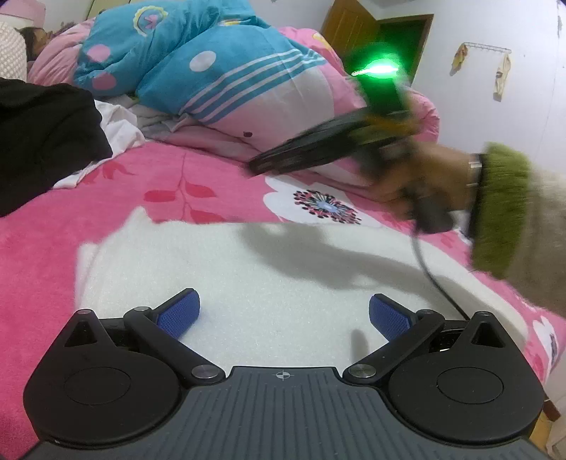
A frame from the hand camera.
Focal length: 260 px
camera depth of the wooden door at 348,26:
189 centimetres
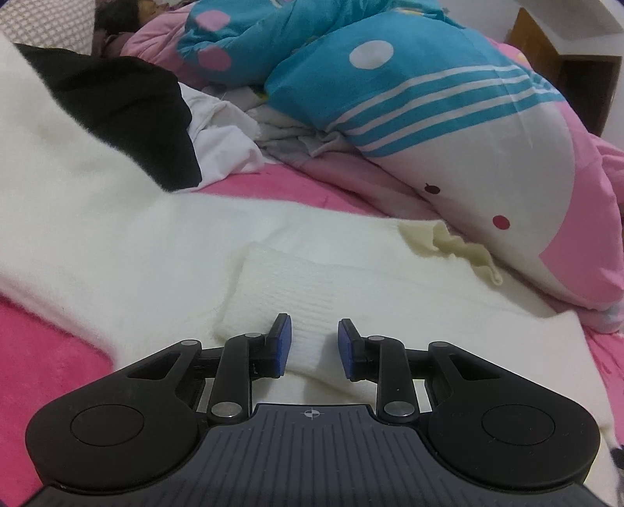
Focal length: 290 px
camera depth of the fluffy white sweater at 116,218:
18 centimetres
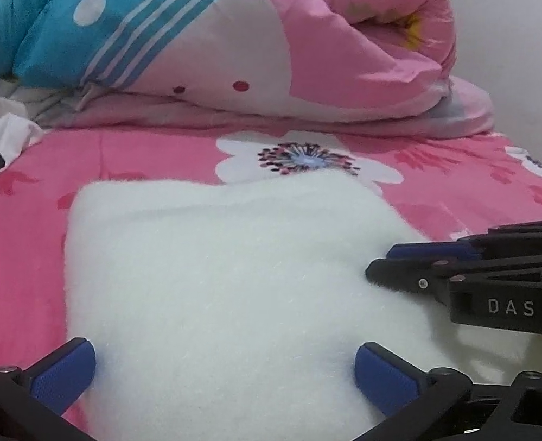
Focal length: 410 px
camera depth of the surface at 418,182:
52 centimetres
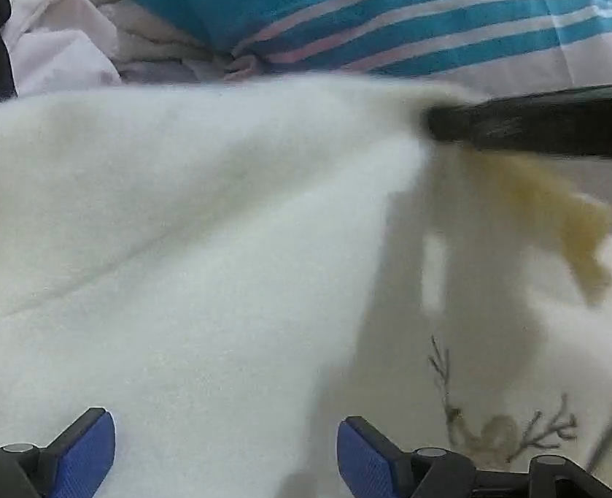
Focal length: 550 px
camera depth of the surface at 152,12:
45 centimetres
